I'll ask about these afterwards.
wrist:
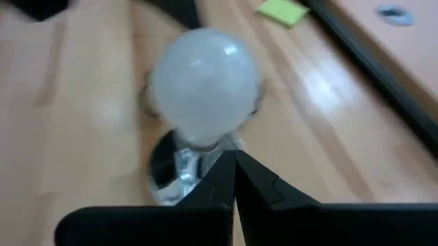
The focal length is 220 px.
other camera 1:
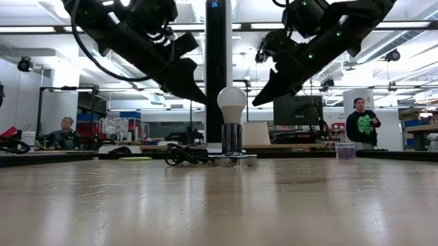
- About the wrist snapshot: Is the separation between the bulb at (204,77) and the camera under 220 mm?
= yes
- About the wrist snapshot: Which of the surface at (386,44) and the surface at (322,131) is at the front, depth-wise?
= surface at (322,131)
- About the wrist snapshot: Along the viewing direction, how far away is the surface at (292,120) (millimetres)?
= 280
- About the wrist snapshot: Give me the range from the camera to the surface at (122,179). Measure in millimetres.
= 216
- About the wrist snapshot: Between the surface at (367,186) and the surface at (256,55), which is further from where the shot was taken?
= surface at (256,55)
